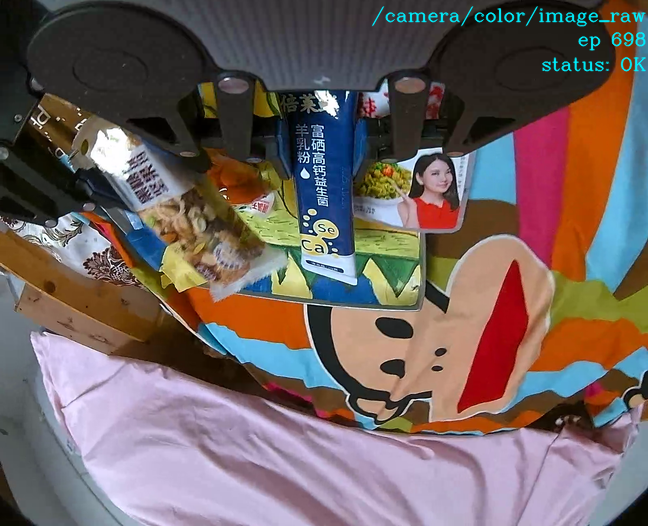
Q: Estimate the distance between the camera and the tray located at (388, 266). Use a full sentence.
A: By my estimate, the tray located at (388, 266) is 28.3 cm from the camera.
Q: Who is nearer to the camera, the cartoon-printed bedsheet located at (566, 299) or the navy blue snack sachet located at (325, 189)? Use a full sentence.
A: Looking at the cartoon-printed bedsheet located at (566, 299) and the navy blue snack sachet located at (325, 189), what sits nearer the lens is the navy blue snack sachet.
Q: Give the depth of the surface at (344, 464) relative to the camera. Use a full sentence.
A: From where the picture was taken, the surface at (344, 464) is about 45.3 cm away.
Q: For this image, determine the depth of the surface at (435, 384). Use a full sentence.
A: The scene depth at the surface at (435, 384) is 32.9 cm.
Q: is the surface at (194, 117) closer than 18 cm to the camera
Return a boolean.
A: True
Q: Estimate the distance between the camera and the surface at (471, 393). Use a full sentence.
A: The image puts the surface at (471, 393) at a depth of 29.8 cm.
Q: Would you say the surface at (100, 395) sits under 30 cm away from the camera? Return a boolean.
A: False
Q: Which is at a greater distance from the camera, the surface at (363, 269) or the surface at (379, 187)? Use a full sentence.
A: Between the surface at (363, 269) and the surface at (379, 187), the greater distance from the camera belongs to the surface at (363, 269).
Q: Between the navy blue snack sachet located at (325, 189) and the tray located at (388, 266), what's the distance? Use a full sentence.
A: The real-world distance between the navy blue snack sachet located at (325, 189) and the tray located at (388, 266) is approximately 15.7 cm.
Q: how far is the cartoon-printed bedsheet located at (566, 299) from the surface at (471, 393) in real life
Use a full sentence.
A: Going straight from the surface at (471, 393) to the cartoon-printed bedsheet located at (566, 299) covers 17.8 cm.
